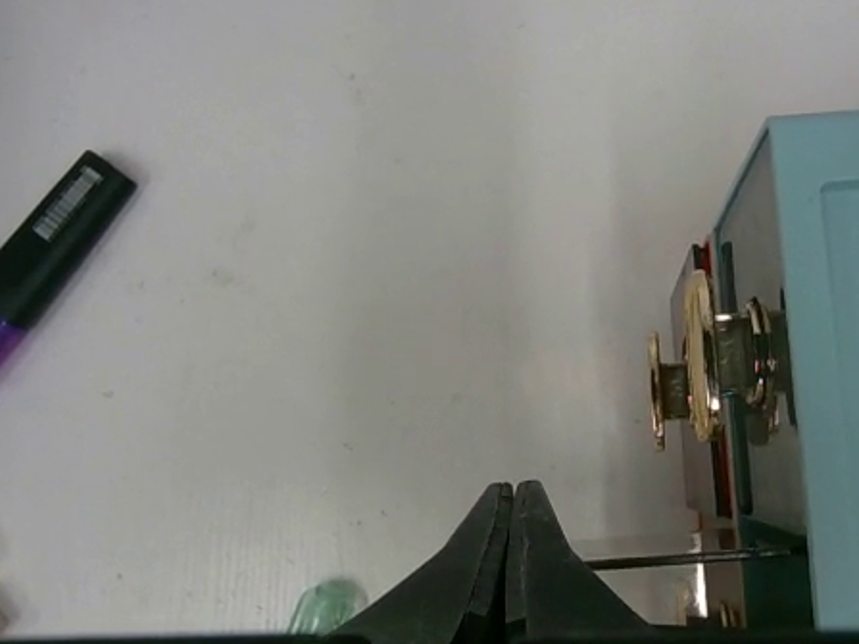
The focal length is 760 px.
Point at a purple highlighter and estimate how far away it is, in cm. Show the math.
Pixel: (8, 298)
Opposite edges: (0, 251), (54, 295)
Size in pixels = sqrt((54 - 0)^2 + (295 - 251)^2) = 70 px
Actual size ≈ 2.5 cm
Depth = focal length * actual size / size in pixels = 760 * 2.5 / 70 = 27.1 cm
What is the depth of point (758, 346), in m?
0.163
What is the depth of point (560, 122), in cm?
29.9
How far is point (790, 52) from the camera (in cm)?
29.6
